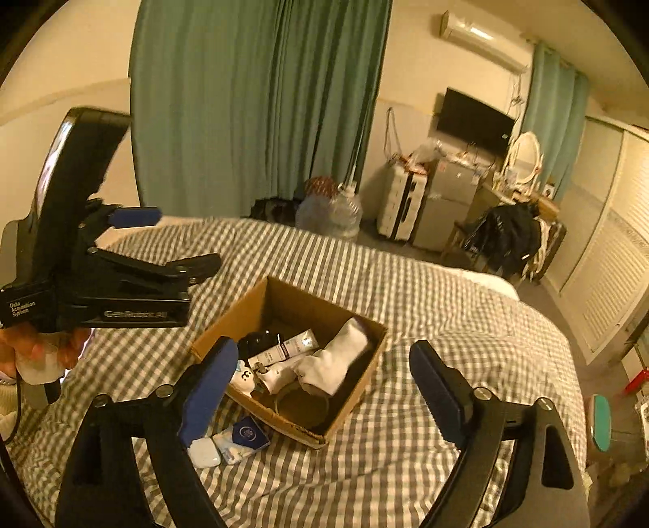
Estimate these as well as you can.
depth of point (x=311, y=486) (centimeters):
24.1
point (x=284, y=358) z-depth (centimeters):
37.7
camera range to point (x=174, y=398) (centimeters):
7.0
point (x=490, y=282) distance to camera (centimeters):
75.0
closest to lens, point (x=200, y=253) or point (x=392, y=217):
point (x=200, y=253)
